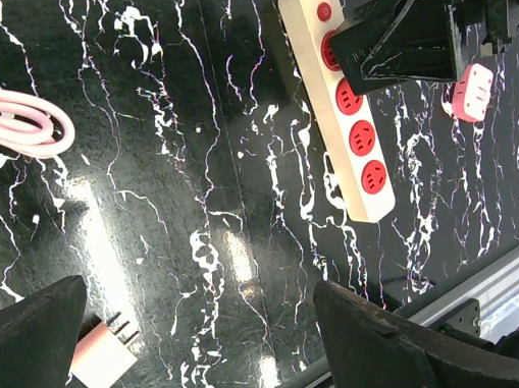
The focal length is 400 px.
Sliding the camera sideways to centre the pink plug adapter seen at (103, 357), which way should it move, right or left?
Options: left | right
left
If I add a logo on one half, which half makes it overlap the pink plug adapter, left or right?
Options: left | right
left
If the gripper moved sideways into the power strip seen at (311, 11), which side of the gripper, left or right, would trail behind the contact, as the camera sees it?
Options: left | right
left
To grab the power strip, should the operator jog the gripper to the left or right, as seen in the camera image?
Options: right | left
right
